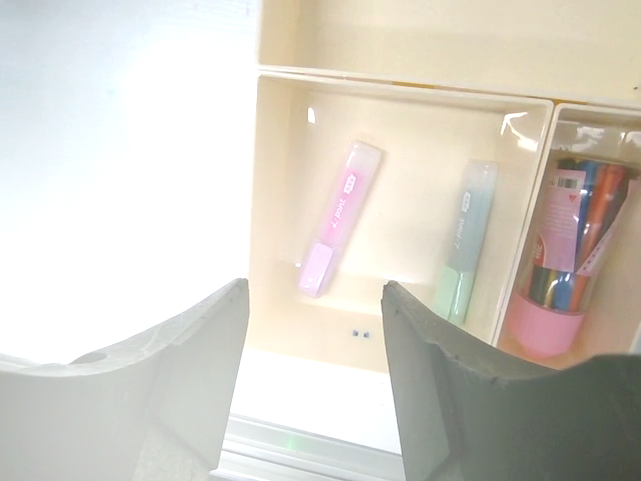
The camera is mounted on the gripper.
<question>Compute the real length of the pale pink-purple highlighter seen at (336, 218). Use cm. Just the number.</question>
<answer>12.0</answer>
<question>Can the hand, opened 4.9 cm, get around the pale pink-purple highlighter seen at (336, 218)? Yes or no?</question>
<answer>Yes</answer>
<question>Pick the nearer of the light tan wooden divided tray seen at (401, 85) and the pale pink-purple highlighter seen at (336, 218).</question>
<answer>light tan wooden divided tray</answer>
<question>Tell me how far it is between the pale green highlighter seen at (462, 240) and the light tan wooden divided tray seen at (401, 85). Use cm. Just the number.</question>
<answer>11.7</answer>
